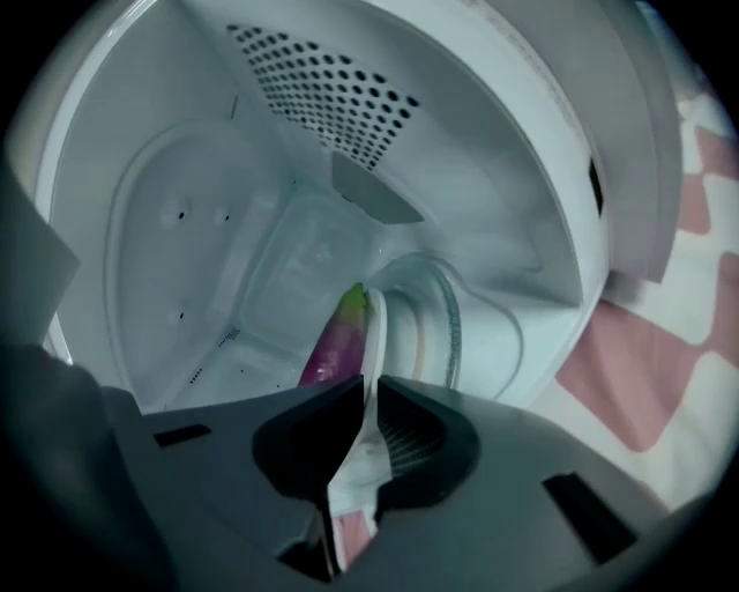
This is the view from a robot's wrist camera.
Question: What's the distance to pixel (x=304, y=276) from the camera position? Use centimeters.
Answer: 27.6 centimeters, roughly.

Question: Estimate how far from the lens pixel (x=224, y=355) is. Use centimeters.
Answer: 22.3 centimeters, roughly.

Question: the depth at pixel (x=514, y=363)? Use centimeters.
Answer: Maybe 6.7 centimeters.

